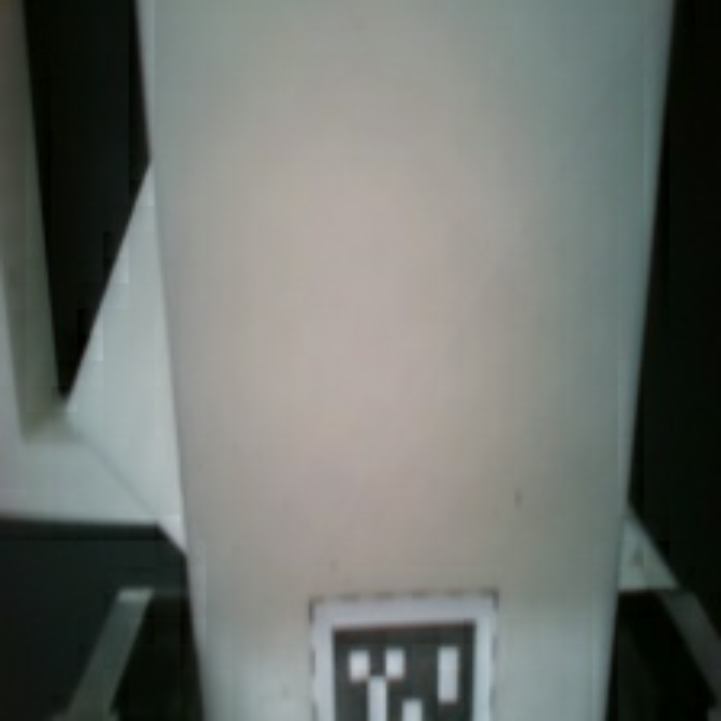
**Question:** How far back from the lens is the surface at (255,593) (mm)? Answer in a sentence.
**Answer:** I'd estimate 64mm.

**Question:** How far back from the lens is the surface at (519,53) (mm)? Answer in a sentence.
**Answer:** I'd estimate 54mm.

**Question:** How far back from the lens is the surface at (355,542) (mm)? Answer in a sentence.
**Answer:** I'd estimate 62mm.

**Question:** How far back from the lens is the surface at (300,600) (mm)? Answer in a sentence.
**Answer:** I'd estimate 64mm.

**Question:** How far back from the lens is the surface at (207,185) (mm)? Answer in a sentence.
**Answer:** I'd estimate 56mm.

**Question:** How far back from the lens is the surface at (246,580) (mm)? Answer in a sentence.
**Answer:** I'd estimate 64mm.

